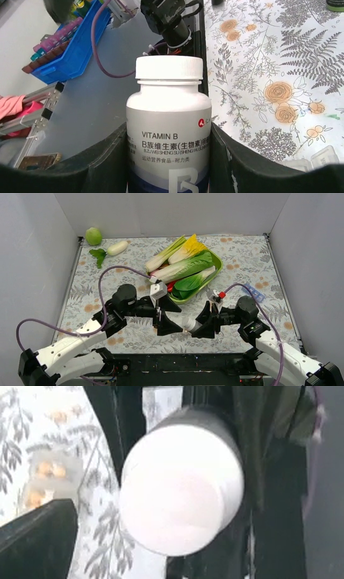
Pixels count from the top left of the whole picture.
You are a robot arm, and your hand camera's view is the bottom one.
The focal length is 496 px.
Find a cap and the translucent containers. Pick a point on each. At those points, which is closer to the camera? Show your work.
Cap: pixel (182, 486), depth ≈ 17.4 cm
Translucent containers: pixel (53, 471), depth ≈ 40.5 cm
Compare the depths: 17.4 < 40.5
Answer: cap
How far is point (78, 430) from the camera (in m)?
0.446
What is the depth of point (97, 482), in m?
0.426
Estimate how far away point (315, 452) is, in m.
0.541
